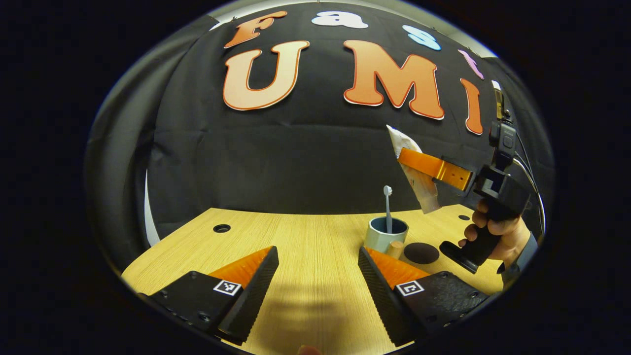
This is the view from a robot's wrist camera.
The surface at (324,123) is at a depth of 437 millimetres.
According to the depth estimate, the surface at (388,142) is 451 millimetres from the camera.
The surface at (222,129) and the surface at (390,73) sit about 610 millimetres from each other.
